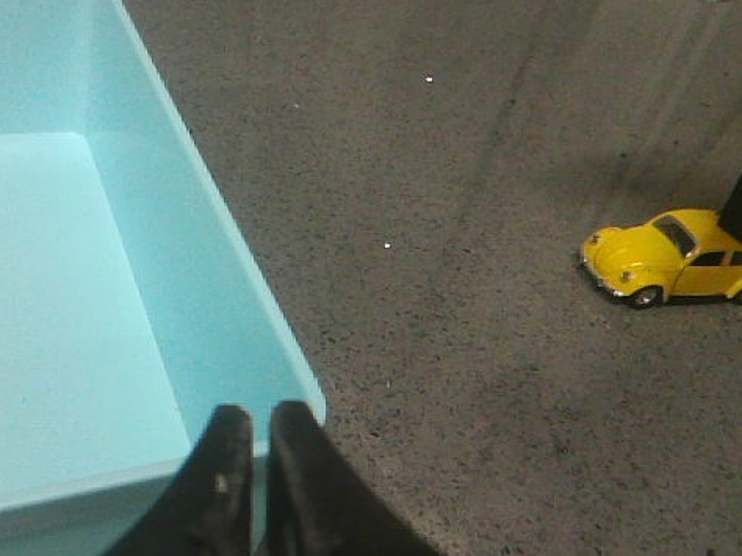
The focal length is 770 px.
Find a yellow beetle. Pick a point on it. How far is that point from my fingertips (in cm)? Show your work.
Where the fingertips would meet: pixel (256, 495), depth ≈ 11.6 cm
Yellow beetle: pixel (673, 256), depth ≈ 41.1 cm
Ahead = object depth - fingertip depth = 41.1 - 11.6 = 29.5 cm
Right of the fingertips ≈ 21.9 cm
Down from the fingertips ≈ -4.3 cm
Distance = √(ahead² + right² + down²) = √(29.5² + 21.9² + (-4.3)²) = 37.0 cm
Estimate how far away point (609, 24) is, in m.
0.765
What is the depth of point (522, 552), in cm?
30.4
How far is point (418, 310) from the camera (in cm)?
40.1
